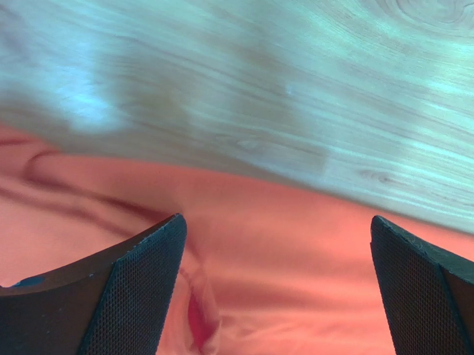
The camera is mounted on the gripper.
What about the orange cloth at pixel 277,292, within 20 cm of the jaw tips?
Yes.
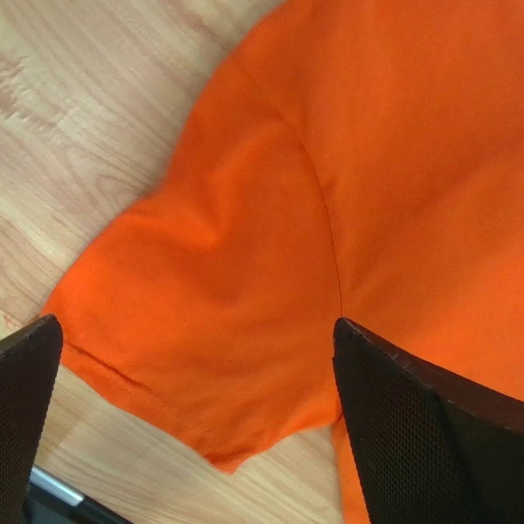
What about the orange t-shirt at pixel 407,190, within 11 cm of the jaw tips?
No.
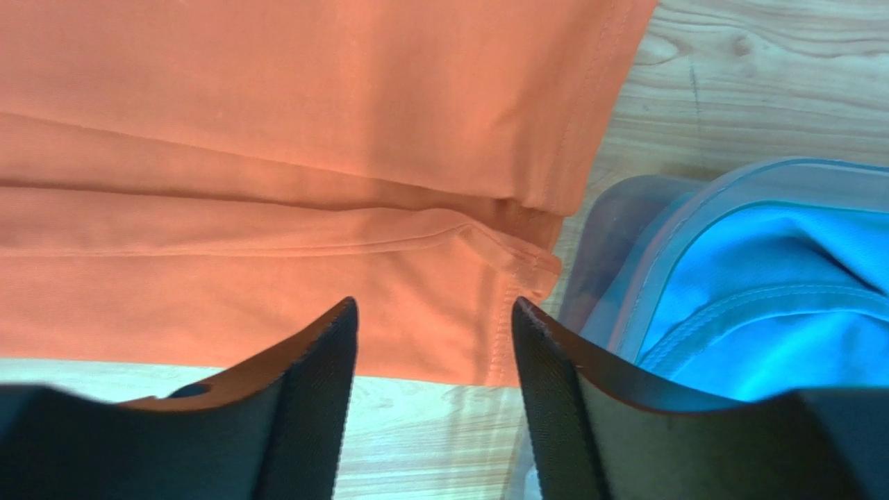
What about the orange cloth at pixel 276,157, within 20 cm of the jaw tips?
Yes.
